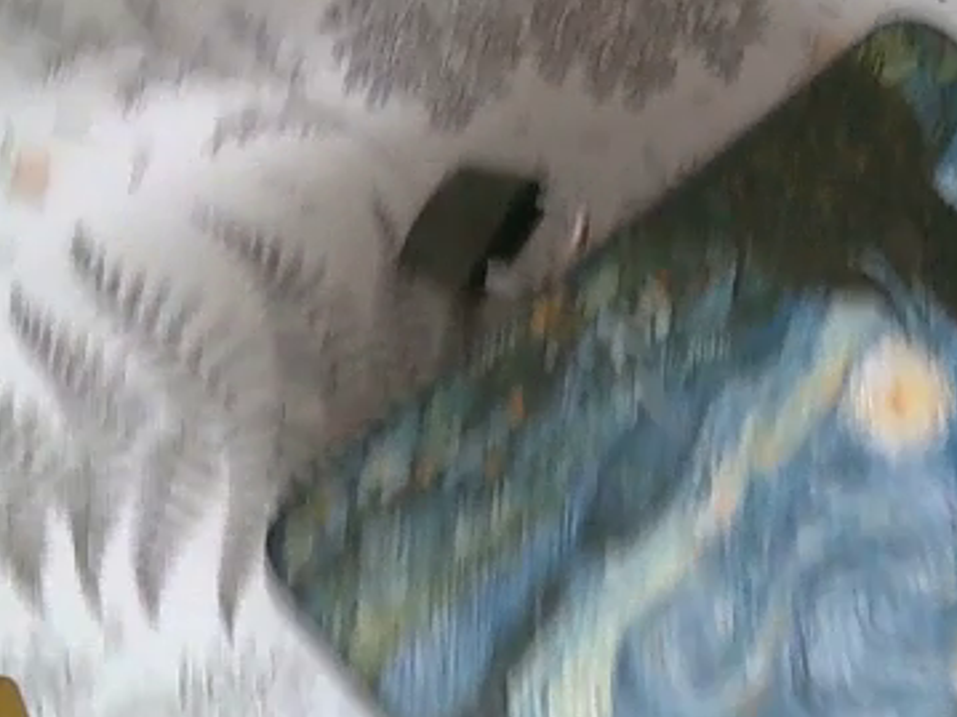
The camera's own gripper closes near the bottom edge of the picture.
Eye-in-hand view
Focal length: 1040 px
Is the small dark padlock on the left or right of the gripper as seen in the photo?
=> Left
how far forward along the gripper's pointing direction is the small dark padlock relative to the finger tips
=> 16.6 cm
